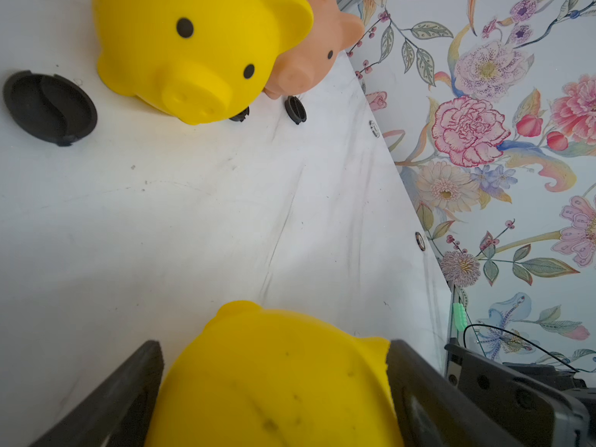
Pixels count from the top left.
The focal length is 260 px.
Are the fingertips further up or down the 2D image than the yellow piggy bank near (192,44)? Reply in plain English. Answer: The fingertips are further down in the 2D image.
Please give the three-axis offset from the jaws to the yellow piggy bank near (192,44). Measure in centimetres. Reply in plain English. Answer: Should be 4 centimeters to the left, 10 centimeters up and 8 centimeters forward.
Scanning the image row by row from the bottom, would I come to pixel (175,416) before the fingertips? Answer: Yes.
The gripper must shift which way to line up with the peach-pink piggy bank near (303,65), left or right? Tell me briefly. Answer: Right for the peach-pink piggy bank near (303,65).
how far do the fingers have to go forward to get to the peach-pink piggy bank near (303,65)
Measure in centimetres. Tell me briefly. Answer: 19 centimeters along the approach axis.
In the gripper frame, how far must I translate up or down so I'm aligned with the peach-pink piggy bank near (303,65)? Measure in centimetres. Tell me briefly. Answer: Approximately 9 centimeters up.
